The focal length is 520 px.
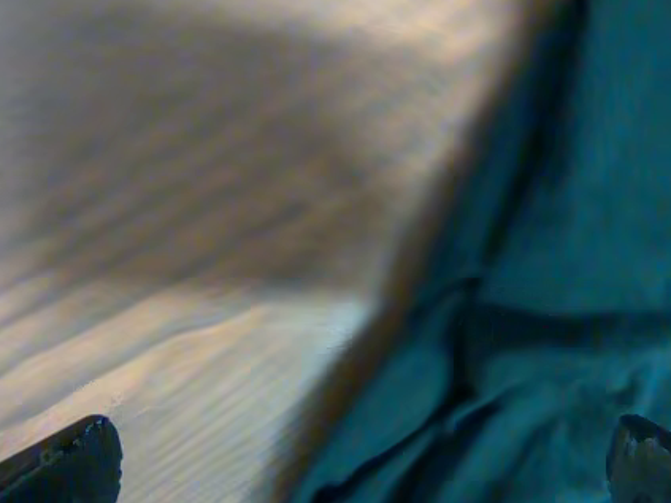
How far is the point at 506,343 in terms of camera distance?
0.545 feet

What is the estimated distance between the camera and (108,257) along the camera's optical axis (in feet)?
0.543

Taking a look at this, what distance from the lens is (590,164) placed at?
0.533 ft

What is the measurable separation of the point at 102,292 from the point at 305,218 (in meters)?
0.069

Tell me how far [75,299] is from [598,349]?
0.171m

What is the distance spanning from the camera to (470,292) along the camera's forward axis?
165mm

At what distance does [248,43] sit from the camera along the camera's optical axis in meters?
0.161

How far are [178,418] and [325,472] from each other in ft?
0.169

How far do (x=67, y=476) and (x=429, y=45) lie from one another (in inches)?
5.74

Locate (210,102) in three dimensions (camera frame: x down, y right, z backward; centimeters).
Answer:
(-4.6, -3.9, -16.2)

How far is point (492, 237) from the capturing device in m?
0.164

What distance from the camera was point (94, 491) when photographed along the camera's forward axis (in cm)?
9.0

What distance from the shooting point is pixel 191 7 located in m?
0.160

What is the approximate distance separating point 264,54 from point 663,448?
144 millimetres

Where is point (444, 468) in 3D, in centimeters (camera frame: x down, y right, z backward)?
(7.2, 3.7, -16.9)

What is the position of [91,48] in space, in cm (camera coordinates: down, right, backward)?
(-6.2, -7.5, -16.1)

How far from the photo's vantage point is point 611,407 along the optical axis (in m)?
0.168

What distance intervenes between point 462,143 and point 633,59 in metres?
0.061
